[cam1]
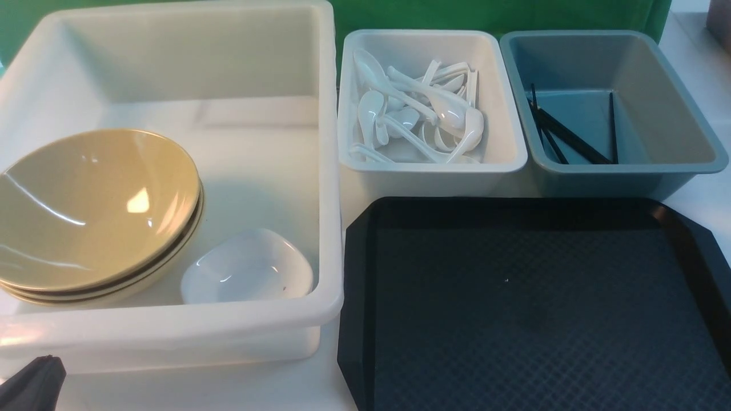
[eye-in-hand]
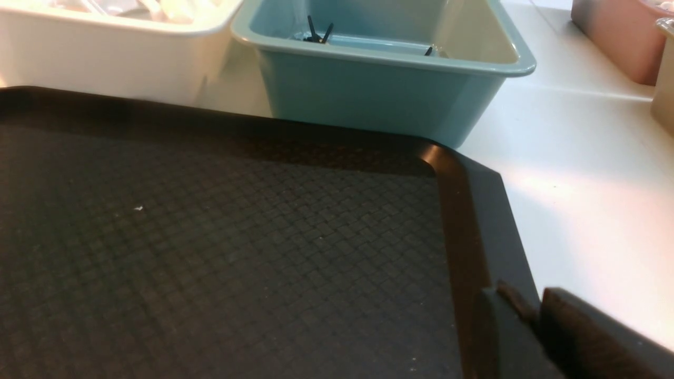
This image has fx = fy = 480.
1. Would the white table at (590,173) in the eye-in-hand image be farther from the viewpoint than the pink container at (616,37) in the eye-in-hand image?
nope
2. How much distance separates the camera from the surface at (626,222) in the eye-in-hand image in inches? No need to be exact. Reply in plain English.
The z-distance from the camera to the surface at (626,222) in the eye-in-hand image is 14 inches.
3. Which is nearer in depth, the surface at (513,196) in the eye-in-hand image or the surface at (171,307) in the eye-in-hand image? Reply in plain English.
Looking at the surface at (513,196) in the eye-in-hand image and the surface at (171,307) in the eye-in-hand image, the camera sits closer to the surface at (171,307) in the eye-in-hand image.
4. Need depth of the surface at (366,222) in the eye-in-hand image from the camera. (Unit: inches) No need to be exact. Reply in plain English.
From where the picture was taken, the surface at (366,222) in the eye-in-hand image is about 13 inches away.
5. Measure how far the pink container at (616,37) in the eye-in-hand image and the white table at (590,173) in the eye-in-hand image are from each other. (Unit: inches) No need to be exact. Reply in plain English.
The 3D distance between the pink container at (616,37) in the eye-in-hand image and the white table at (590,173) in the eye-in-hand image comes to 11 inches.
